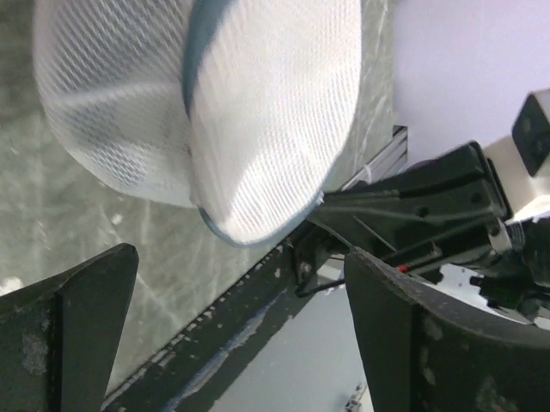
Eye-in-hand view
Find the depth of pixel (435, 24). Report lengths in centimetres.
Estimated at 59.4cm.
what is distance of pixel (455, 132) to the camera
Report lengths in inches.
Looks like 25.9in.
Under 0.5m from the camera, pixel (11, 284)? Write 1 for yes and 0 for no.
1
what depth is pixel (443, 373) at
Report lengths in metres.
It's about 0.073m away.
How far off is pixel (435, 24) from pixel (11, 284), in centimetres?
Around 65.1cm, point to point.
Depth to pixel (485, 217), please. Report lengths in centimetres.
24.3cm.
